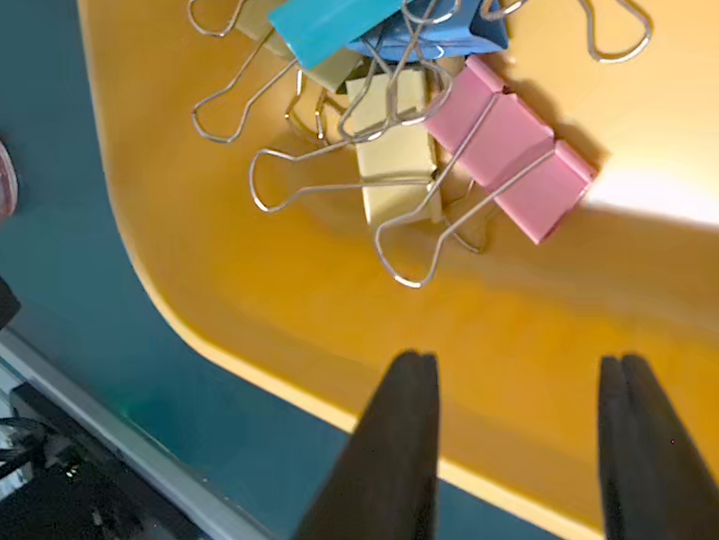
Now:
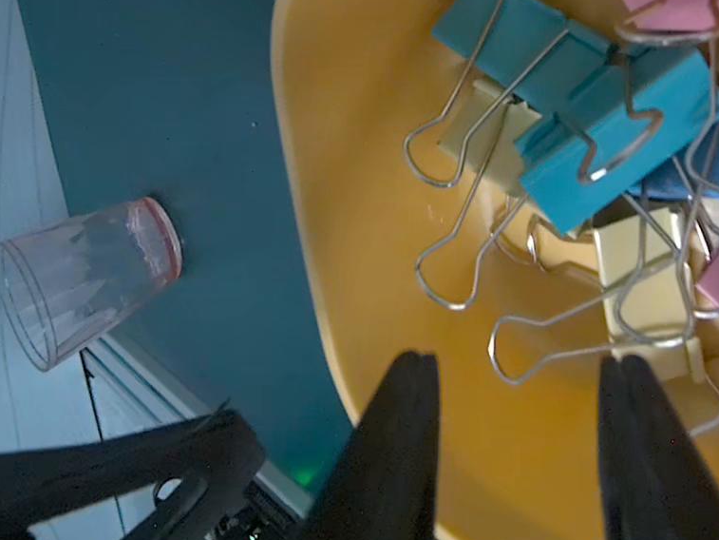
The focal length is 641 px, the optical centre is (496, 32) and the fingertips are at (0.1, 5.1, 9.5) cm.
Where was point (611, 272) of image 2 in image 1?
[361, 120]
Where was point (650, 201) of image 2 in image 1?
[395, 59]
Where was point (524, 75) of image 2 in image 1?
out of view
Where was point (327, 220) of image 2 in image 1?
[115, 75]
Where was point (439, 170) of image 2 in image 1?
[214, 23]
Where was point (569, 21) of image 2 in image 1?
out of view
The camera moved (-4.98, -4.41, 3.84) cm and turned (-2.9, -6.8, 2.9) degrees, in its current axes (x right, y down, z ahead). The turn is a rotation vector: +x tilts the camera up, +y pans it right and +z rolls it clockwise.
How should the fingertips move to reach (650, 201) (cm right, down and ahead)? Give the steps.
In image 1: (395, 59)
Lens distortion: small
With the camera's turn undone = (395, 59) rotated by (2.9, 6.8, -2.9) degrees = (473, 29)
Parallax in x = 473 − 650 = -177 px
Pixels from centre = 473 − 496 = -23 px
Depth = (focal length × move right − pixels from centre × move ahead) ÷ parallax = (641 × (-4.98) − (-23) × 3.84) ÷ (-177) = (-3192.18 − (-88.32)) ÷ (-177) = -3103.86 ÷ (-177) = 17.5 cm
Right of the camera ≈ 4.2 cm
Down from the camera ≈ 4.3 cm
From the fingertips = (right, down, depth) − fingertips = (4.2, 4.3, 17.5) − (0.1, 5.1, 9.5) = (4.1, -0.8, 8.0) cm
Between the fingers? no
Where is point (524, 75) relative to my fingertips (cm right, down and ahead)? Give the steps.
In image 1: out of view, so can't triangulate
Estimated depth ≈ 18.6 cm
Right of the camera = (x − centre x) × depth ÷ focal length = (524 − 496) × 18.6 ÷ 641 = 0.8 cm
Down from the camera = (y − centre y) × depth ÷ focal length = (75 − 32) × 18.6 ÷ 641 = 1.2 cm
From the fingertips = (right, down, depth) − fingertips = (0.8, 1.2, 18.6) − (0.1, 5.1, 9.5) = (0.7, -3.9, 9.1) cm
Between the fingers? no
